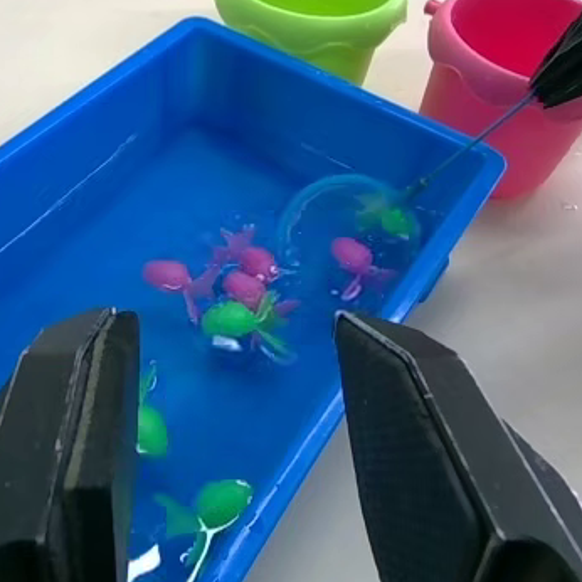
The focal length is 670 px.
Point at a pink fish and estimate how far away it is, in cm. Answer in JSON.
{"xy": [352, 256], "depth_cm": 35.1}
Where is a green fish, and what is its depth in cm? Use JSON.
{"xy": [155, 421], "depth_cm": 28.4}
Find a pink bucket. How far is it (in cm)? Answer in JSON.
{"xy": [483, 79], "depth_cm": 36.8}
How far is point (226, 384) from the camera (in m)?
0.31
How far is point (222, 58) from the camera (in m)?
0.39
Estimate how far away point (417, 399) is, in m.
0.07
